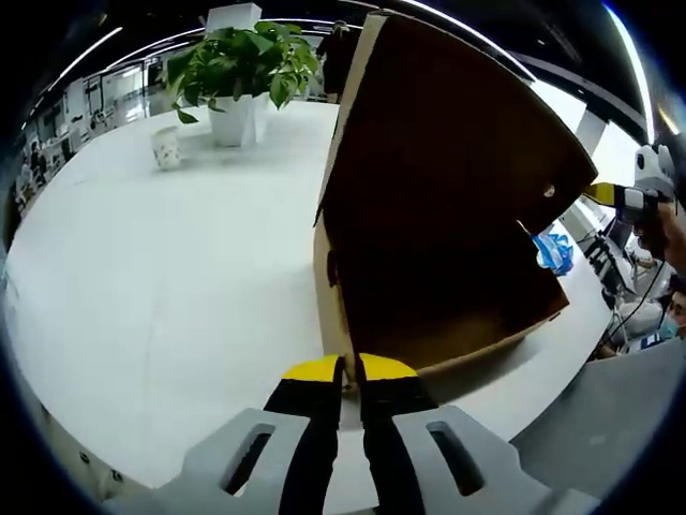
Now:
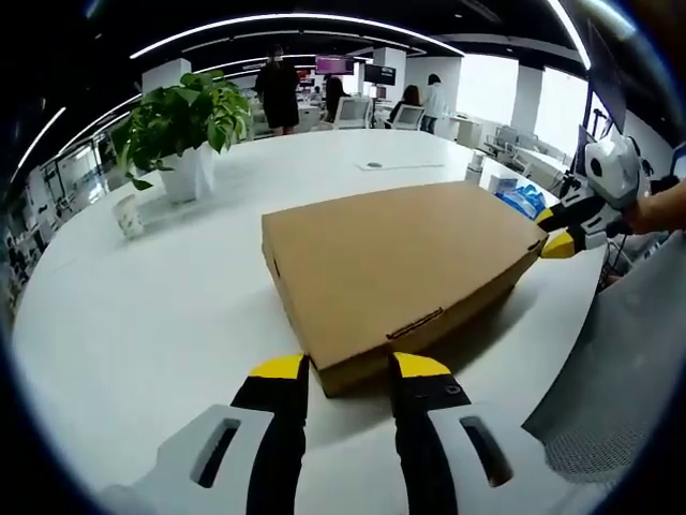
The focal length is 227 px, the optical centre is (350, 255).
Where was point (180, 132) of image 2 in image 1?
[241, 77]
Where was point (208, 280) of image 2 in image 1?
[237, 236]
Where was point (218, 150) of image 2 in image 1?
[277, 105]
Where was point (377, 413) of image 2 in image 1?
hidden
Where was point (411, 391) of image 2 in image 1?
on the gripper
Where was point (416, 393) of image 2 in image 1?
on the gripper
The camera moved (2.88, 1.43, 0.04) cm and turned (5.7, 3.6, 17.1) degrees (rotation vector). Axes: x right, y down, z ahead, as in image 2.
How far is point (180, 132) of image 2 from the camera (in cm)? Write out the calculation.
Match in image 1: (241, 77)
Lens distortion: too large to triangulate
Depth by eye ≈ 29.6 cm
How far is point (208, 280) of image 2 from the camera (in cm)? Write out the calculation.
Match in image 1: (237, 236)
Lens distortion: too large to triangulate
Depth by eye ≈ 25.6 cm
